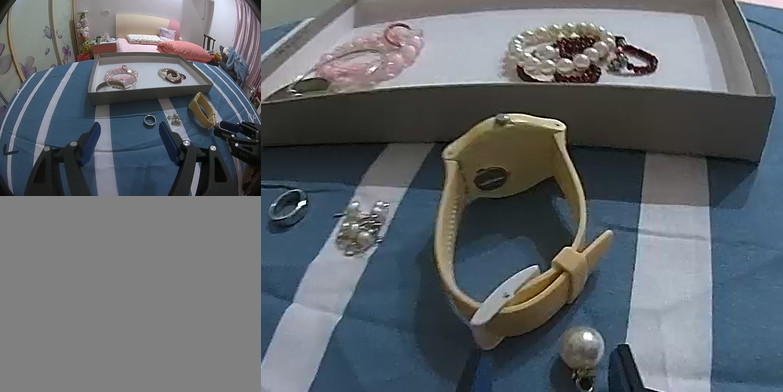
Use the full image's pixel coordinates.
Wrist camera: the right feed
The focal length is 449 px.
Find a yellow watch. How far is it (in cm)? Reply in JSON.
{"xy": [511, 225], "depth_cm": 17.4}
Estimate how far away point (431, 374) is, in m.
0.14
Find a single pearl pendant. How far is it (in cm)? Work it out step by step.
Pixel: (579, 349)
Endpoints: (573, 378), (589, 327)
Span in the image = sqrt((589 - 573)^2 + (378 - 327)^2) = 53 px
True span: about 1.6 cm
Depth = focal length * true span / span in the image = 449 * 1.6 / 53 = 13.6 cm
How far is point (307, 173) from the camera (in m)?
0.21
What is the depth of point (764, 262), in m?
0.15
